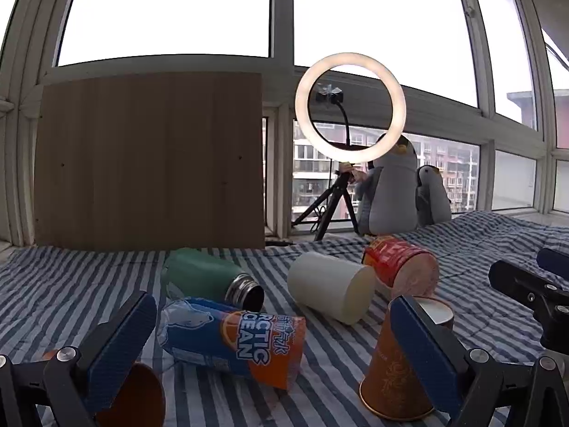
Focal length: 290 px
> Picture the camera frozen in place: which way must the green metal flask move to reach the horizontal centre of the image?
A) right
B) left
A
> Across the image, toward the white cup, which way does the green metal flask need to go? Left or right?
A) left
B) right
B
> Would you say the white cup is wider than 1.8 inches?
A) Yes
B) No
A
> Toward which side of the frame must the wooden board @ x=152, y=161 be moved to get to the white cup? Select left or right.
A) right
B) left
A
